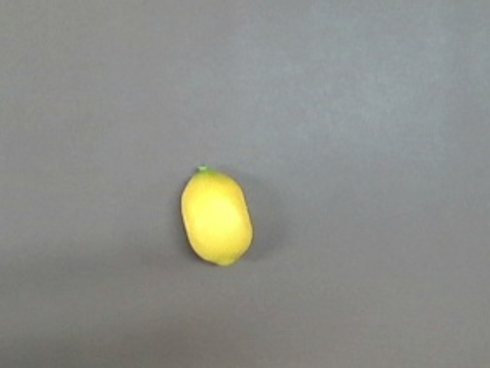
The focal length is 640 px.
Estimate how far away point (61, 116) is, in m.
0.609
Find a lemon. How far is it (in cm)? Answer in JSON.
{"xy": [218, 225], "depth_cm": 56.0}
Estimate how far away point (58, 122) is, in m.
0.610
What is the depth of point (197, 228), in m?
0.566
